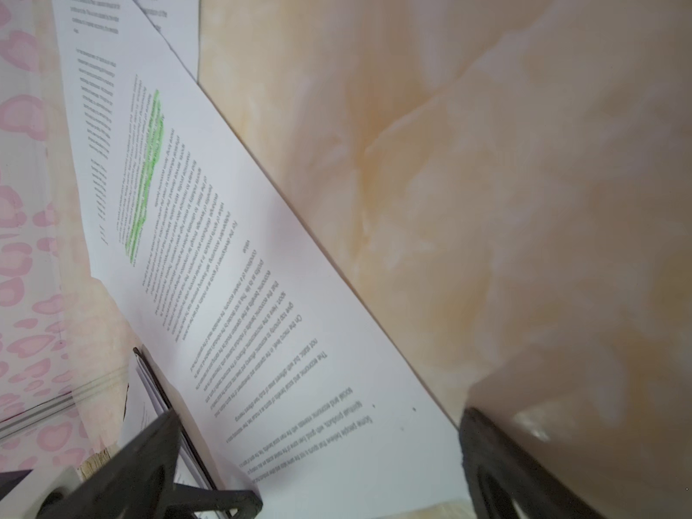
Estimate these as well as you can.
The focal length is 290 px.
Tell me how far into the scene the point at (626, 410) sits, measured from the camera. (in centimetres) Tell me briefly.
Answer: That's 7.4 centimeters.
How far is it from the point at (166, 97) over to the point at (517, 39)? (in centimetres) Tell me briefly.
Answer: Estimated: 17.3 centimeters.
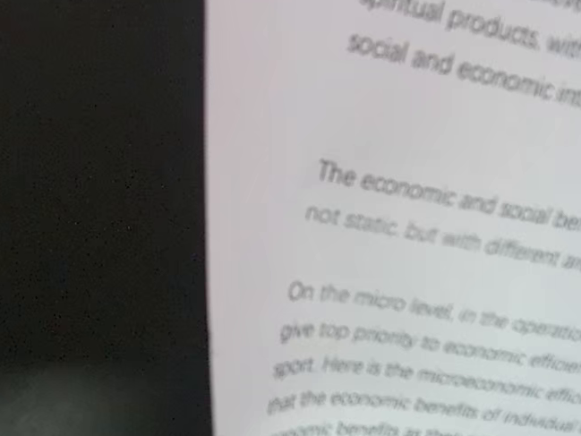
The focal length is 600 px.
Tell me how far into the scene the point at (322, 31) sits, measured from the camera. (in centimetres) Tell me briefly.
Answer: That's 9.0 centimeters.
How far is it from the point at (31, 234) over to the point at (406, 31)? (in centimetres) Tell me briefly.
Answer: Estimated: 7.2 centimeters.
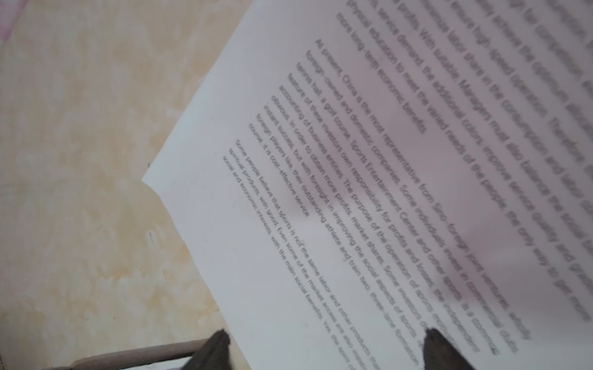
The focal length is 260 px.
Tell me how far into the scene the point at (37, 309) sits, measured from the camera. (in centimetres) Tell me briefly.
Answer: That's 32.7 centimeters.
How far is it from the point at (581, 100) over to the point at (208, 31)? (in centimetres) Tell me briefly.
Answer: Estimated: 16.6 centimeters.
